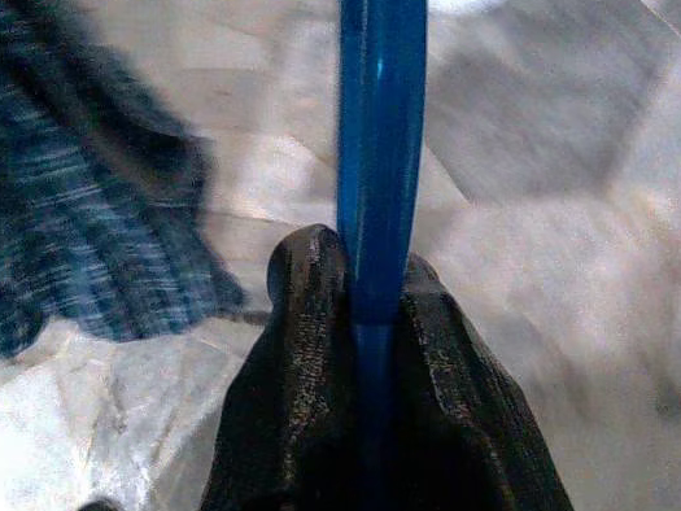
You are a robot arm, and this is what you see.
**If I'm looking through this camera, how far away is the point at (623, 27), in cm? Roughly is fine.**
About 86 cm.

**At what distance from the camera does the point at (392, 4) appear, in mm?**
Maybe 63 mm.

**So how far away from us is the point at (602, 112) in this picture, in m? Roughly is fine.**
It's roughly 0.80 m from the lens.

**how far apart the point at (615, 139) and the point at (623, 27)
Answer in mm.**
roughly 212 mm

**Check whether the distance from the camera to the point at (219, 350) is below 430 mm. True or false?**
false

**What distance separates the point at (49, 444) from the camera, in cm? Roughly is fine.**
Approximately 65 cm.

